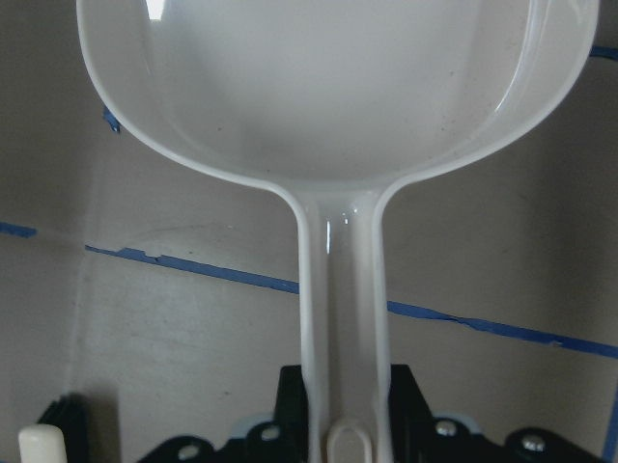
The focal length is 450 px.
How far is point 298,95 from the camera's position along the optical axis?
0.753 feet

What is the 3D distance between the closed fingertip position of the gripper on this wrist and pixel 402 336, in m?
0.230

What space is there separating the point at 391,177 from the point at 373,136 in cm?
6.3

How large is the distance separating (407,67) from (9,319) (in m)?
0.419

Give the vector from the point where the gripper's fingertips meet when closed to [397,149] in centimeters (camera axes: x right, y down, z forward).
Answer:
(3.1, -9.8, 6.1)

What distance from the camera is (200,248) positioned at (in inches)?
15.56

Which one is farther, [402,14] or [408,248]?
[408,248]

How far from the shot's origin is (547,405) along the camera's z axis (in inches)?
14.48

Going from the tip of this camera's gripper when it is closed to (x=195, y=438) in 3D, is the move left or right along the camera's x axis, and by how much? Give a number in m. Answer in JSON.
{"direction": "left", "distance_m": 0.040}

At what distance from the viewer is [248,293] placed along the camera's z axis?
1.286 ft

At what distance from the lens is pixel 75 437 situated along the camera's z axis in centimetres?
39.3

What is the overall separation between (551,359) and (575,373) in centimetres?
2.2

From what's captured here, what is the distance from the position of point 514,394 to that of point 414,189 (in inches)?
7.41

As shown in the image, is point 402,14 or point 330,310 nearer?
point 330,310

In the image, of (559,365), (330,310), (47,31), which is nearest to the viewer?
(330,310)

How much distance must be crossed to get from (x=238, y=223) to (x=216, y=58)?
7.07 inches

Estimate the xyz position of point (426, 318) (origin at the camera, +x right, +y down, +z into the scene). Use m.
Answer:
(0.096, 0.073, 0.375)

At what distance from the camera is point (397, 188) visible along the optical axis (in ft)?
0.528

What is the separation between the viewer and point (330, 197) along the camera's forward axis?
16.7 cm

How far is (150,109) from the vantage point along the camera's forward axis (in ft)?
0.689

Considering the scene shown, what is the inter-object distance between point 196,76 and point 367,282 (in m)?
0.143

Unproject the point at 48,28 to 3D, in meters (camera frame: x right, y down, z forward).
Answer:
(-0.234, -0.182, 0.398)

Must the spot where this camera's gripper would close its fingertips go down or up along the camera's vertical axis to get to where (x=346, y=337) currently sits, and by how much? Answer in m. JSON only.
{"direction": "up", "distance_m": 0.021}

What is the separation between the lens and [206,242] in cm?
39.4

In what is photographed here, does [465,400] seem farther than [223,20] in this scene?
Yes

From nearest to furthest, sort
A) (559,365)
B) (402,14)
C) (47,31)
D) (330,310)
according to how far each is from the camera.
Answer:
1. (330,310)
2. (402,14)
3. (559,365)
4. (47,31)

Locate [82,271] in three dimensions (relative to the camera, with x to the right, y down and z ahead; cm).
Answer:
(-20.8, 3.7, 40.9)
